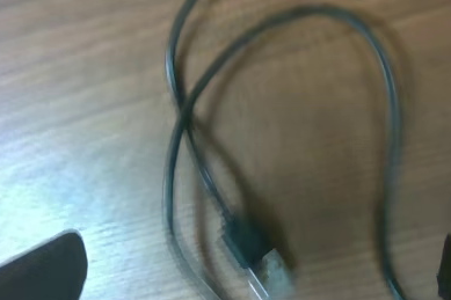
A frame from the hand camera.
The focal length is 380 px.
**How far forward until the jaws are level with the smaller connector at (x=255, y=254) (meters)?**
About 0.023 meters, forward only.

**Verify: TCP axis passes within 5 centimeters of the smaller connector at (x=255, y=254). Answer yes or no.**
yes

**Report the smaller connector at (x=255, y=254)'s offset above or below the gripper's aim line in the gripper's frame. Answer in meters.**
Go 0.023 meters down.

